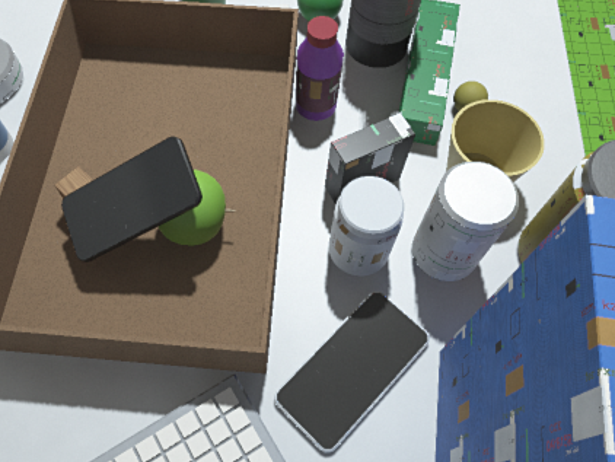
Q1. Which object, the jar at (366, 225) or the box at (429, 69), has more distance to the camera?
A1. the box

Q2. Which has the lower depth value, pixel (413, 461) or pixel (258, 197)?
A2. pixel (413, 461)

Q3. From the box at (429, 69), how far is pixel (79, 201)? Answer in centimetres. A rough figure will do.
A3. approximately 40 cm

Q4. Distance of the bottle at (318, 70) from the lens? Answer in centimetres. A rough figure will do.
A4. approximately 60 cm

